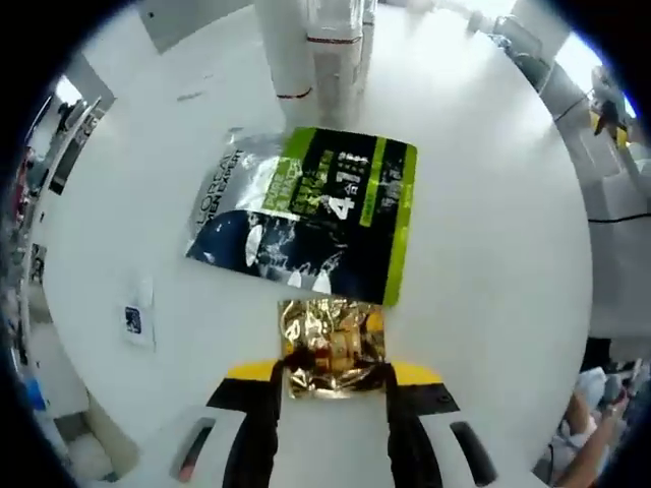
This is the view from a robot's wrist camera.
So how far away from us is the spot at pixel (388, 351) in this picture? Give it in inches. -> 5 in.
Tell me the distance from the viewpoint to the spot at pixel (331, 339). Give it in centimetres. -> 12 cm.
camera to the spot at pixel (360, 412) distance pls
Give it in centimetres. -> 12 cm.
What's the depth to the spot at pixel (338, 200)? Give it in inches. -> 5 in.
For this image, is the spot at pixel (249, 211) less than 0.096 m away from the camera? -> No.
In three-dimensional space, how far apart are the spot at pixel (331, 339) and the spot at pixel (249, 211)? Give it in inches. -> 4 in.
